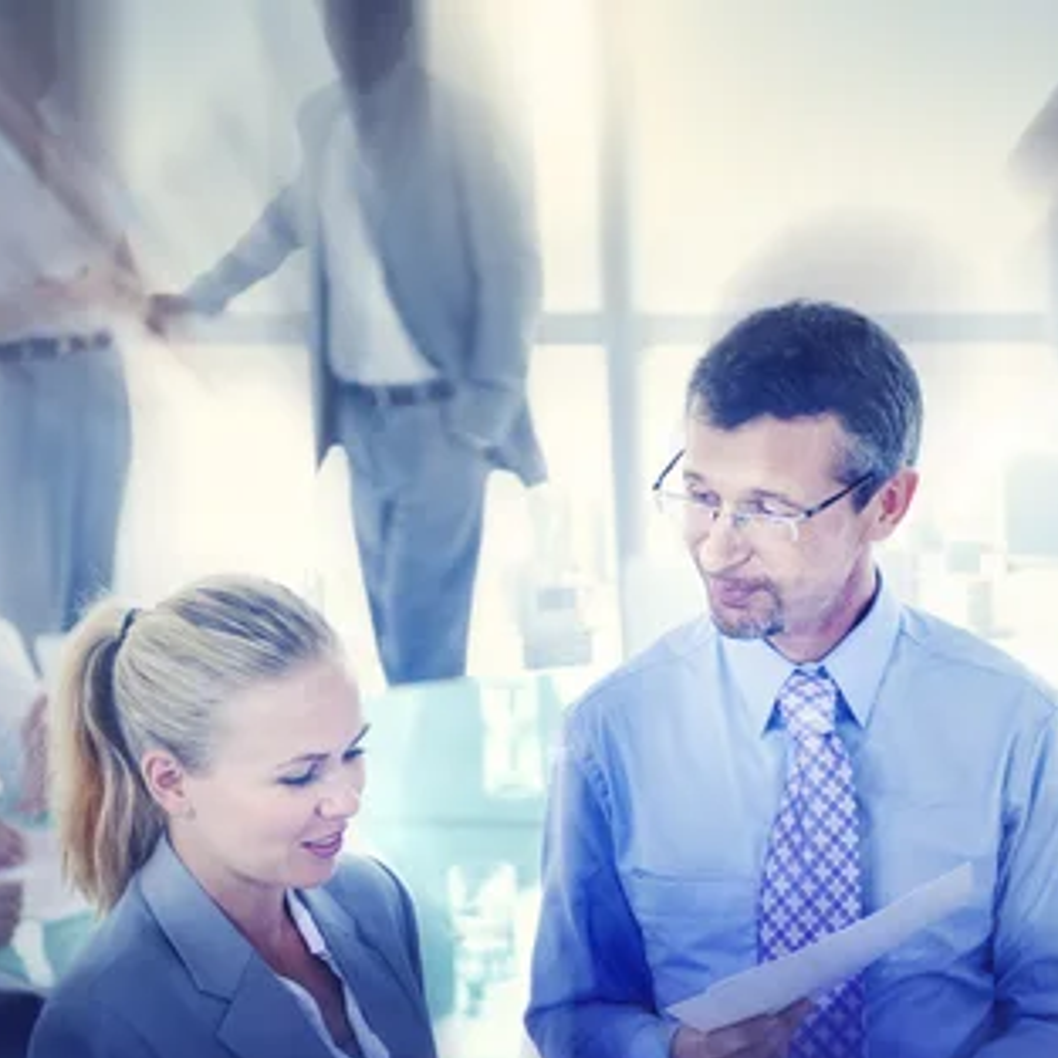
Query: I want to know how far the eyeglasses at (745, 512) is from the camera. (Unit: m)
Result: About 1.34 m
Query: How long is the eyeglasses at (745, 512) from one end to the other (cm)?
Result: About 15 cm
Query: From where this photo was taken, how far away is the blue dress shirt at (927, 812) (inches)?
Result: About 53 in
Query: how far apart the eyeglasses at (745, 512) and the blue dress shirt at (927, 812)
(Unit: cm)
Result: About 24 cm
